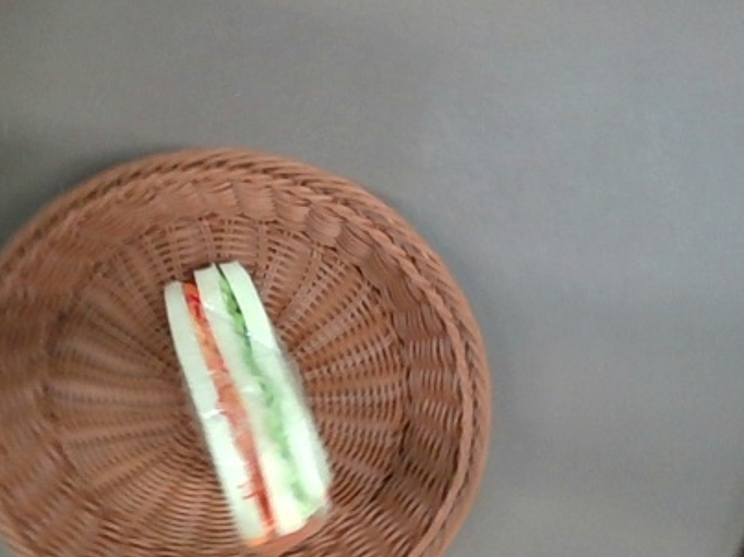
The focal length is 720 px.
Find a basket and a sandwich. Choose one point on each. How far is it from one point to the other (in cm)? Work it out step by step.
Basket: at (384, 262), depth: about 38.3 cm
Sandwich: at (246, 397), depth: about 35.4 cm
Difference across the image: about 10.0 cm
Depth difference = 38.3 - 35.4 = 2.9 cm
Straight-line distance = sqrt(difference across the image^2 + depth difference^2) = sqrt(10.0^2 + 2.9^2) = 10.4 cm
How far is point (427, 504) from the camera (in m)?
0.413
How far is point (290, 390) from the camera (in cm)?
35.6
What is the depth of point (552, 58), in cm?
39.9
